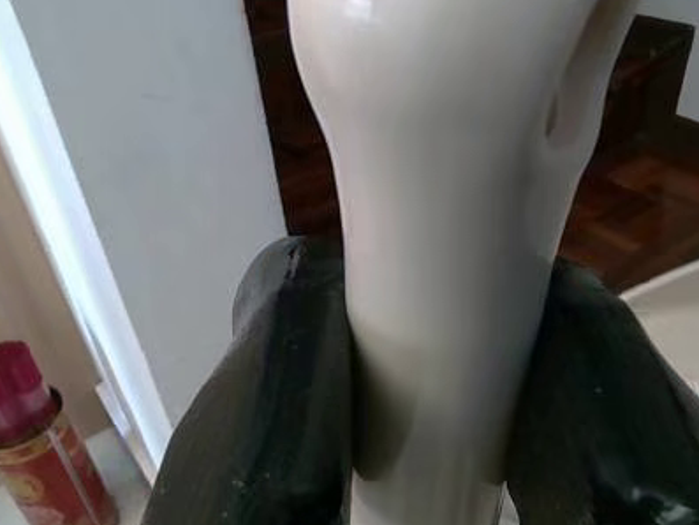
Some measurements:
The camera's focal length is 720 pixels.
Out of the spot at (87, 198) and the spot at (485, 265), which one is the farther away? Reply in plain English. the spot at (87, 198)
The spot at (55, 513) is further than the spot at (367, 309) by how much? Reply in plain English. Close to 0.851 meters.
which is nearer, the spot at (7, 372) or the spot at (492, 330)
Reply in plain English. It's the spot at (492, 330).
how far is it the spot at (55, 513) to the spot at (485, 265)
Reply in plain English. I get 0.988 meters.
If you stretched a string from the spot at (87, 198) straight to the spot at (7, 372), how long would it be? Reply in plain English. Somewhere around 0.450 meters.
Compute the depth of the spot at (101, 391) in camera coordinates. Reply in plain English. 1.113 meters, roughly.
